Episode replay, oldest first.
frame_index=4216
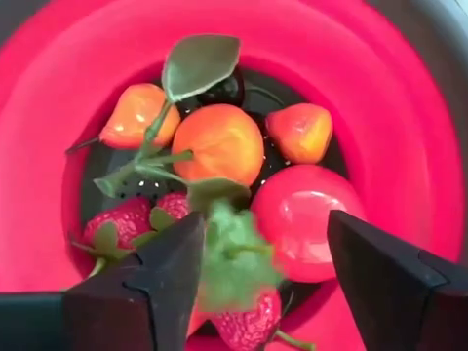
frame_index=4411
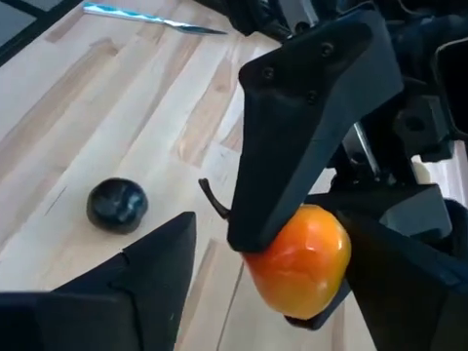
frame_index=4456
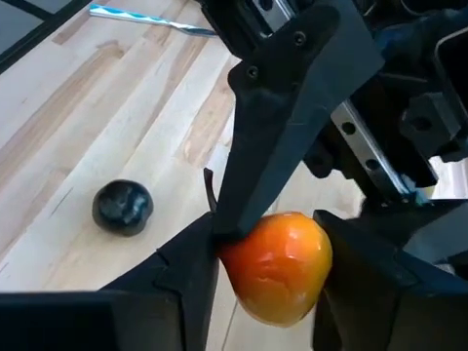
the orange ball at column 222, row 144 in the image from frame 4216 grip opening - 39 millimetres.
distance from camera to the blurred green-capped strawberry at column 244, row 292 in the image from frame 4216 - 130 millimetres.
